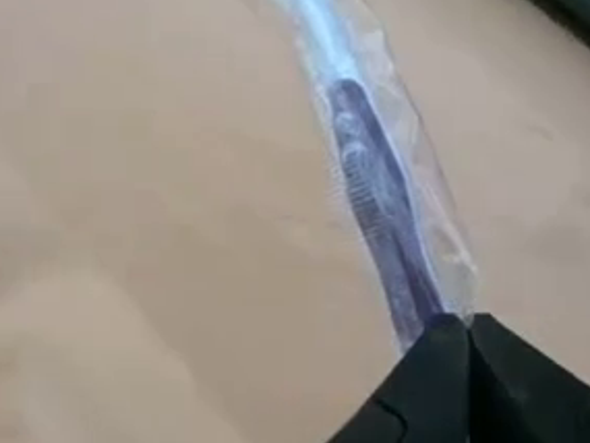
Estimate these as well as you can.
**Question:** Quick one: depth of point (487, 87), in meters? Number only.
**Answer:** 0.203

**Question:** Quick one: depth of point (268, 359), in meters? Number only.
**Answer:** 0.196

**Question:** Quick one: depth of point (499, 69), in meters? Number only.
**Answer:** 0.204

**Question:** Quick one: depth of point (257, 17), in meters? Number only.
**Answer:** 0.229

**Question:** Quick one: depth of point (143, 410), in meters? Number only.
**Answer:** 0.200

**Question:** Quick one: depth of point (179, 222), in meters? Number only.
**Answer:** 0.214

